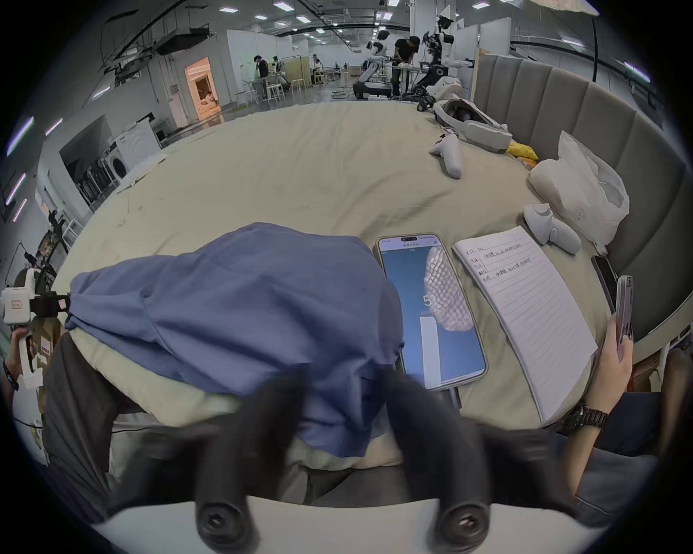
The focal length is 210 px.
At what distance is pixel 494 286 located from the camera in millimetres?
177

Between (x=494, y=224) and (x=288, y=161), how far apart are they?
358mm

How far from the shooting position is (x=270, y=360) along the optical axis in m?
0.112

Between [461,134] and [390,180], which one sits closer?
[390,180]

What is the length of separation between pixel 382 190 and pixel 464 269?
152 millimetres

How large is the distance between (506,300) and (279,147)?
487 millimetres

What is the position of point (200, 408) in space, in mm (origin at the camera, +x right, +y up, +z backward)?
(-126, -113, -123)

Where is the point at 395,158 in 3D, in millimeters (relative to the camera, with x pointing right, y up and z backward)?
(87, 216, -325)

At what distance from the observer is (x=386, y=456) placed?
0.358ft

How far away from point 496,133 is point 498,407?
574mm

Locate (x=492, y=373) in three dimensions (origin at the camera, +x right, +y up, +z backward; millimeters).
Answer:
(125, -82, -133)

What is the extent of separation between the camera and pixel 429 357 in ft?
0.465

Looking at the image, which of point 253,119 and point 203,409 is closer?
point 203,409

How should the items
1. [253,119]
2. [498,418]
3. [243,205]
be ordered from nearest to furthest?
1. [498,418]
2. [243,205]
3. [253,119]

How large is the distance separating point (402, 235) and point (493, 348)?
0.479 feet

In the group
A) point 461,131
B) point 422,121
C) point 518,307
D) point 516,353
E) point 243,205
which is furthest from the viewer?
point 422,121

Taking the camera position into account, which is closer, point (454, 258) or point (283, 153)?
point (454, 258)

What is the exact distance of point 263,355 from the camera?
0.367 feet

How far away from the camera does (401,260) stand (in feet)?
0.634

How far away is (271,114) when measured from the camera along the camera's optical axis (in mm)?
646

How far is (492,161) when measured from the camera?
1.147ft

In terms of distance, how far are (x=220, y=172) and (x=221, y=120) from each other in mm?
5395

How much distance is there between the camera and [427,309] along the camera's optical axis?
16.4 centimetres
